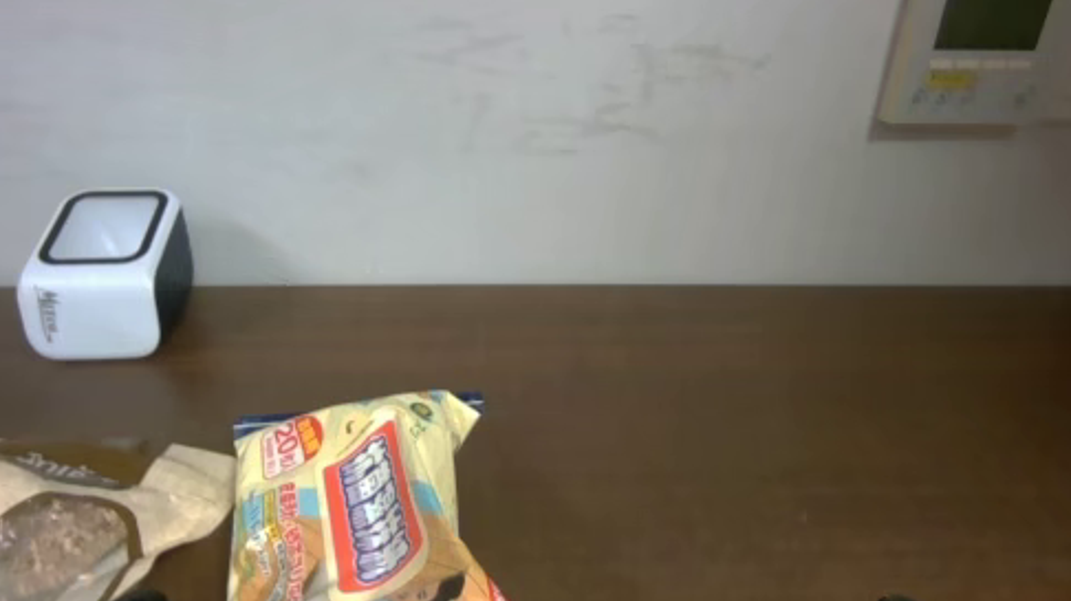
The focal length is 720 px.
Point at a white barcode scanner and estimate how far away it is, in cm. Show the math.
Position in the image: (106, 280)
Endpoints: (23, 275), (192, 275)
Span in pixels = 192 - 23 = 169 px
Physical span: about 11.7 cm
Depth = focal length * physical span / span in pixels = 720 * 11.7 / 169 = 49.8 cm
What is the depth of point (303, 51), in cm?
54.3
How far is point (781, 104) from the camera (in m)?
0.583
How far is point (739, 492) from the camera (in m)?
0.393
